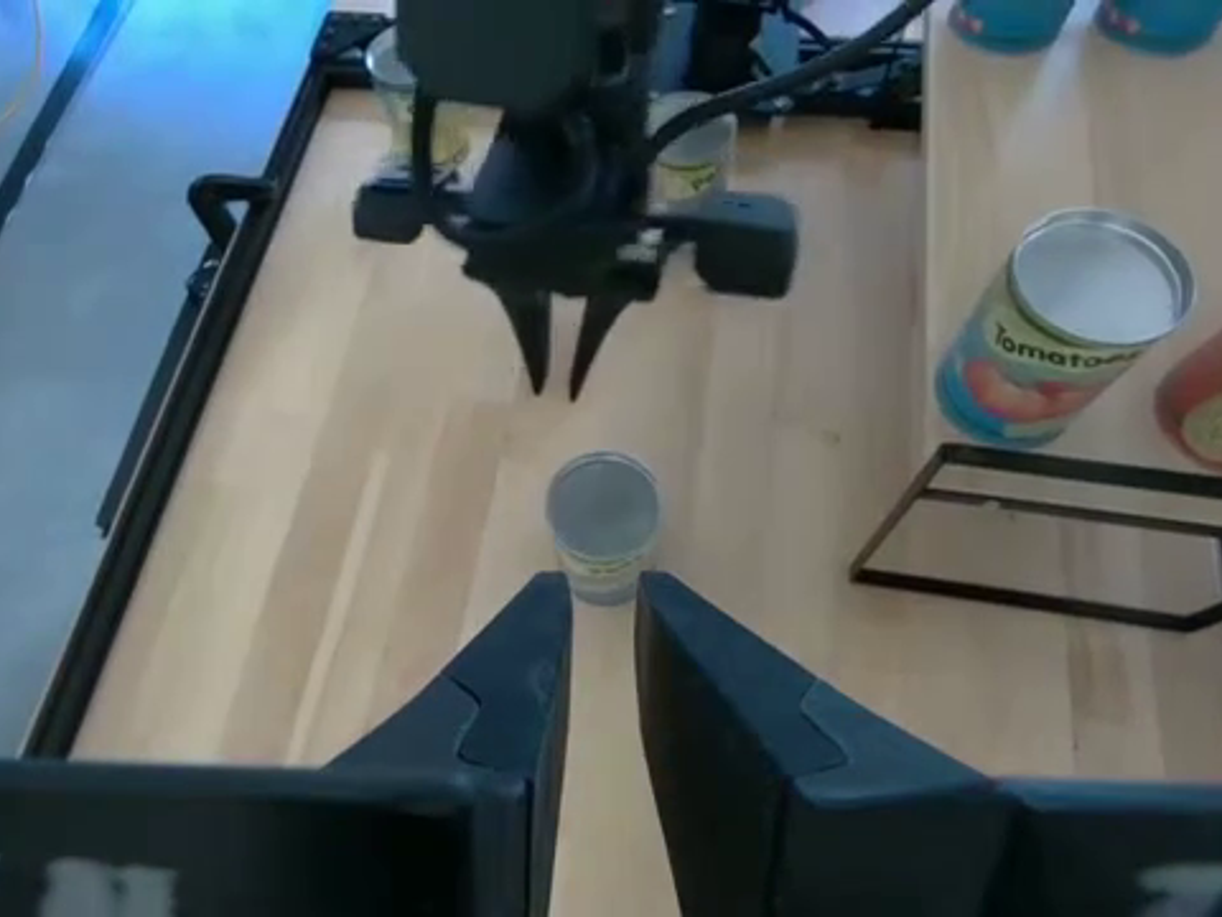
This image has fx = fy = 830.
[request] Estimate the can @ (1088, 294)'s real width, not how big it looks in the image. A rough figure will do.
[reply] about 6 cm
